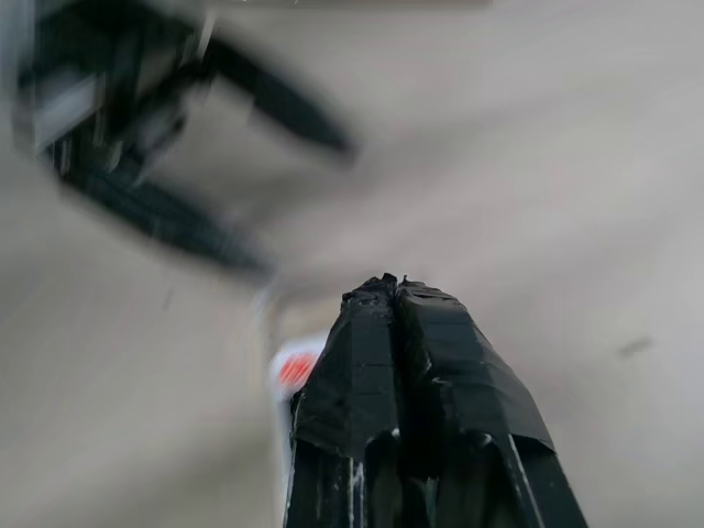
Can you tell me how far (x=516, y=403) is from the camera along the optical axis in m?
0.060

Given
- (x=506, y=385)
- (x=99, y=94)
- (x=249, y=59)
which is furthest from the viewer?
(x=249, y=59)

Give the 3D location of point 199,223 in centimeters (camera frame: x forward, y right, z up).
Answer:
(14.8, -5.0, 1.3)

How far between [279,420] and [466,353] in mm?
96

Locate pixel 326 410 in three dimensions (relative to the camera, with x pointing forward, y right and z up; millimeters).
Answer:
(59, -3, -20)

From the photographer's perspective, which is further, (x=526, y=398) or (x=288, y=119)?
(x=288, y=119)

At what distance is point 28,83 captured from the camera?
126mm

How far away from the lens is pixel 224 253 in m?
0.150

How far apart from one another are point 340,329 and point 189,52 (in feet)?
0.478

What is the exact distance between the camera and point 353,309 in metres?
0.080

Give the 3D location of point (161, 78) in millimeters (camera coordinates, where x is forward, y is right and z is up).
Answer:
(156, -67, 67)

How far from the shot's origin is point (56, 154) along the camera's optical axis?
14.0cm

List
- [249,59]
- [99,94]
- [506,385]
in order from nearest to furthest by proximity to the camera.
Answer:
[506,385] → [99,94] → [249,59]

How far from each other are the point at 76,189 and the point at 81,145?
0.015 m

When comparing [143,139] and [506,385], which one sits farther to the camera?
[143,139]

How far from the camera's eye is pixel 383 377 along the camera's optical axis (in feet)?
0.202

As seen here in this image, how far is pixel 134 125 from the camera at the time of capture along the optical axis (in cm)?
15.4

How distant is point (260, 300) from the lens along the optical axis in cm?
16.2

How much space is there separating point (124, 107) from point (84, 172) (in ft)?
0.084

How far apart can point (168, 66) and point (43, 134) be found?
4.9 cm

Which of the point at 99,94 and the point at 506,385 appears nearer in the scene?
the point at 506,385

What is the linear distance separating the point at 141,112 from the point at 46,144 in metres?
0.032

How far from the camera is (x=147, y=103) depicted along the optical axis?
0.155 m
